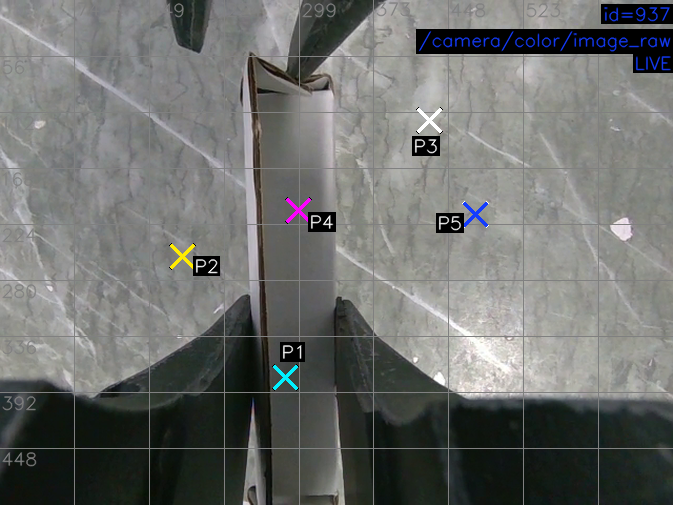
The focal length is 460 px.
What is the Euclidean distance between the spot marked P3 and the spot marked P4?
4.2 in
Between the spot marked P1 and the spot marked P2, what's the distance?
4.4 in
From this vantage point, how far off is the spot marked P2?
8.4 in
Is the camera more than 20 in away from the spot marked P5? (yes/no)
no
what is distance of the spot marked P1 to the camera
4.9 in
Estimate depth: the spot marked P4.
4.9 in
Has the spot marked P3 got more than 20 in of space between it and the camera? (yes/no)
no
